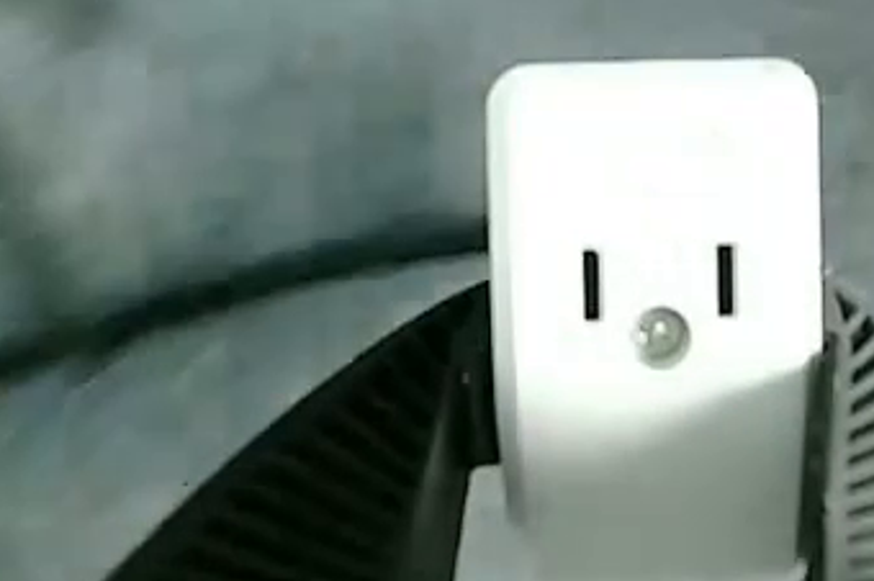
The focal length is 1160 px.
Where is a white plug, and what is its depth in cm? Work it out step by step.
Position in the image: (654, 183)
Edge pixels: (496, 370), (809, 362)
Size in pixels = √((809 - 496)² + (370 - 362)²) = 313 px
Real size ≈ 3.1 cm
Depth = focal length · real size / size in pixels = 1160 · 3.1 / 313 = 11.5 cm
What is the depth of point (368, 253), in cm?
19.1
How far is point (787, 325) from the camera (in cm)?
11.2
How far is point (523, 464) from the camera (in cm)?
11.7
